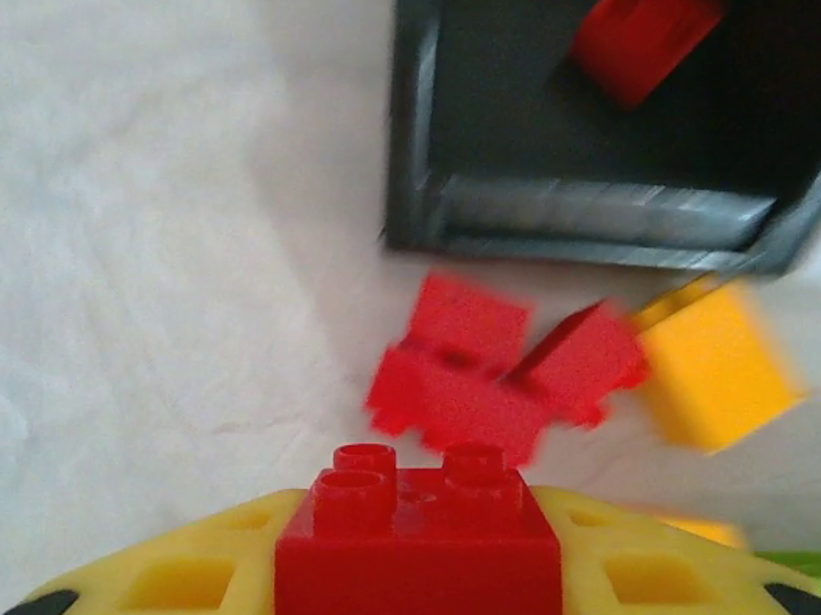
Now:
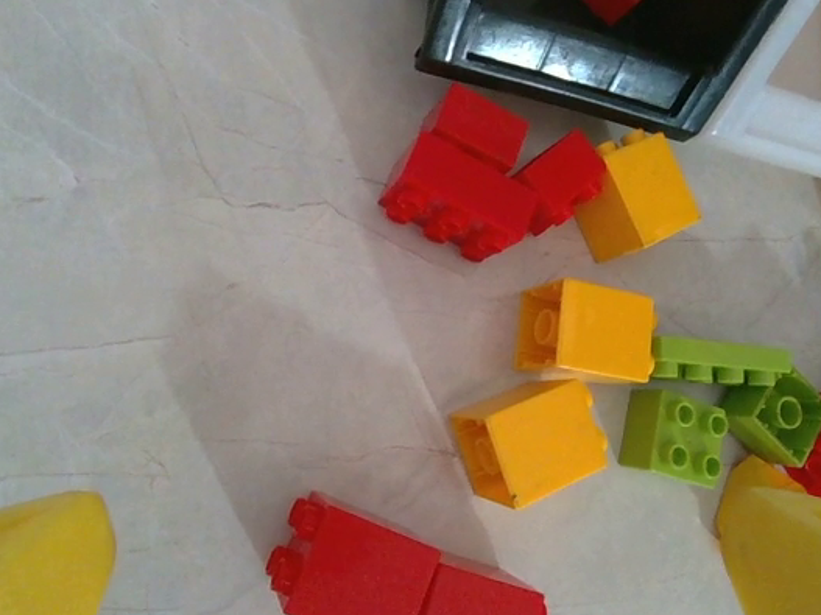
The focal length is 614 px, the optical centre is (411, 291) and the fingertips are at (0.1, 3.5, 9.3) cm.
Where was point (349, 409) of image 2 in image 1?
out of view
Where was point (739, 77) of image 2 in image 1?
out of view
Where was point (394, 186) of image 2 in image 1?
[369, 403]
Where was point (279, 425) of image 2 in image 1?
out of view
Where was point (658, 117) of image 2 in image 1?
[725, 261]
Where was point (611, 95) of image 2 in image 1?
[652, 244]
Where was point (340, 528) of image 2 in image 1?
out of view
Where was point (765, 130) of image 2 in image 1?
out of view
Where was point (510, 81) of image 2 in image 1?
[502, 253]
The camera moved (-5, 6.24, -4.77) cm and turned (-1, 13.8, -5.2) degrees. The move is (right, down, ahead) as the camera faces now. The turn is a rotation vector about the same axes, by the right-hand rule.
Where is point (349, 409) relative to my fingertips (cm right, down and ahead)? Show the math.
In image 1: out of view, so can't triangulate
Depth ≈ 21.5 cm
Right of the camera = (x - centre x) · depth / focal length = (349 - 411) · 21.5 / 614 = -2.2 cm
Down from the camera = (y - centre y) · depth / focal length = (409 - 291) · 21.5 / 614 = 4.1 cm
Offset = (right, down, depth) - fingertips = (-2.2, 4.1, 21.5) - (0.1, 3.5, 9.3) = (-2.3, 0.6, 12.2) cm
If I closed now, would that point be between the fingertips? no
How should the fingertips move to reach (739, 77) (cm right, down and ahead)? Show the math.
In image 1: out of view, so can't triangulate
Depth ≈ 23.1 cm
Right of the camera ≈ 12.5 cm
Down from the camera ≈ -8.2 cm
Offset = (right, down, depth) - fingertips = (12.5, -8.2, 23.1) - (0.1, 3.5, 9.3) = (12.4, -11.7, 13.8) cm
If I closed now, would that point be between the fingertips? no
